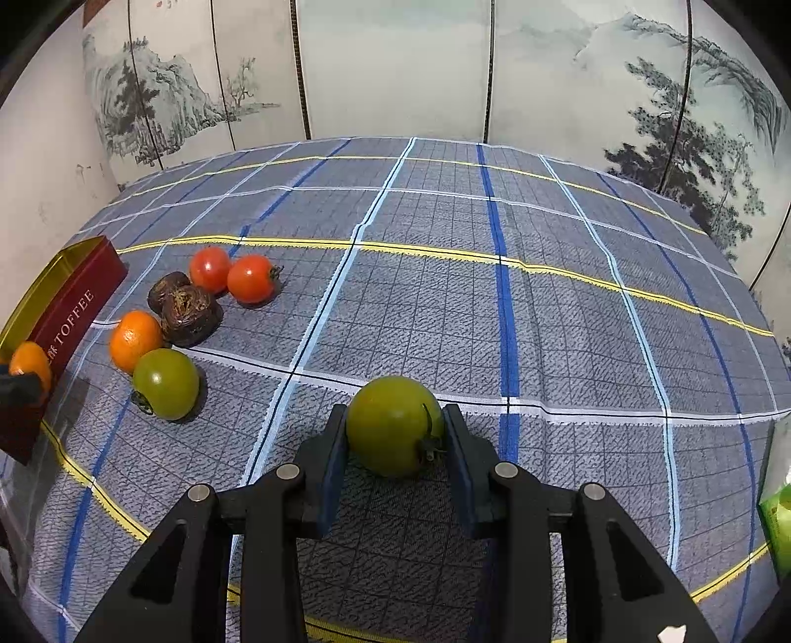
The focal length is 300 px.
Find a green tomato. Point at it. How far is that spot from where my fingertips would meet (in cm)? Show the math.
Where the fingertips would meet: at (395, 419), depth ≈ 12.9 cm
Green tomato: at (392, 426), depth ≈ 9.3 cm
Ahead = object depth - fingertip depth = 9.3 - 12.9 = -3.6 cm
Right of the fingertips ≈ -0.1 cm
Down from the fingertips ≈ -0.8 cm
Total distance = √(ahead² + right² + down²) = √((-3.6)² + (-0.1)² + (-0.8)²) = 3.7 cm
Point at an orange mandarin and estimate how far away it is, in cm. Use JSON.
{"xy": [134, 340], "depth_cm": 12.6}
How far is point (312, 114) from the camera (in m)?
0.662
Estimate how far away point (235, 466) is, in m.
0.113
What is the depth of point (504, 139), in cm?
62.4
